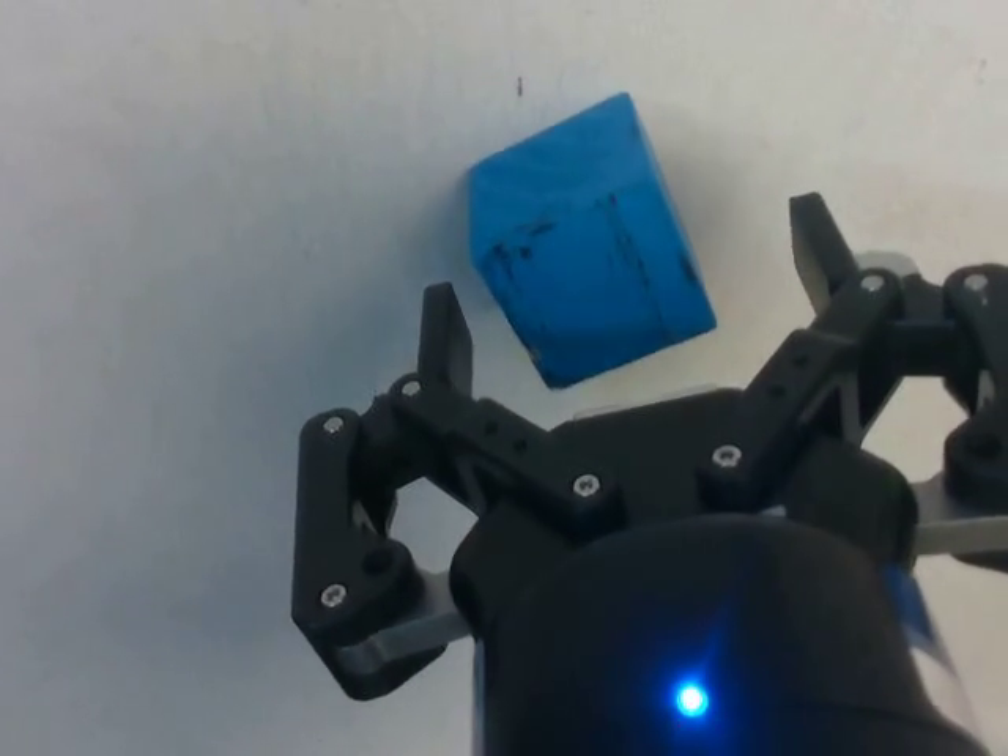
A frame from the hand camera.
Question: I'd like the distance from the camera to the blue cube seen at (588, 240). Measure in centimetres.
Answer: 23.2

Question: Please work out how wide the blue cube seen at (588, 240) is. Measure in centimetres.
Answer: 4.9

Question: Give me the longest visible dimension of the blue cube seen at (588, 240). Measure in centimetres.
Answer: 6.9

